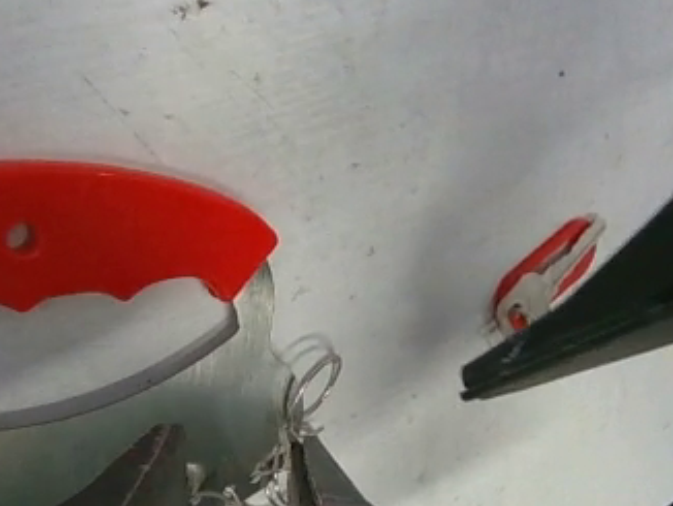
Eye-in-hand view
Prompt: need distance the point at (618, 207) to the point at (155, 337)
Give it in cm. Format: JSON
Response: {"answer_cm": 17.7}

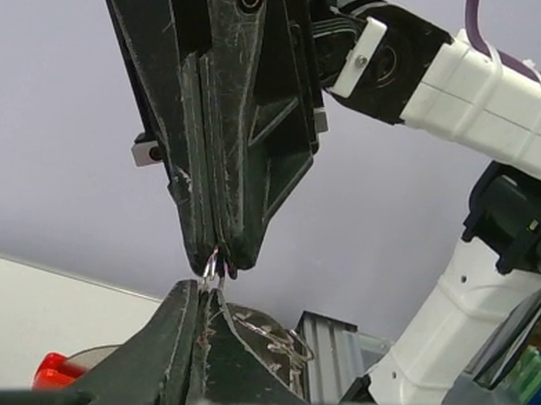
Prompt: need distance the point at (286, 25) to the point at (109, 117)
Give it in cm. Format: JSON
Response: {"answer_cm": 61.3}

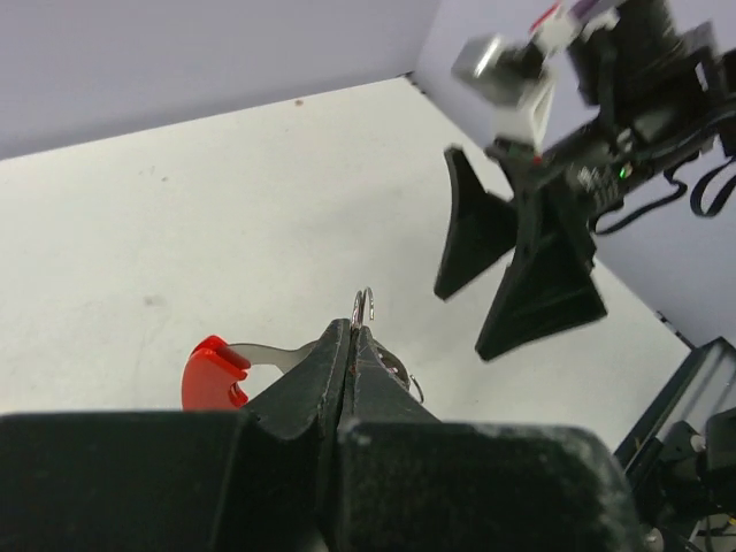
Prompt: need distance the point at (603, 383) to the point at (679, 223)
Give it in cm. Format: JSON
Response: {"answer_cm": 29.0}

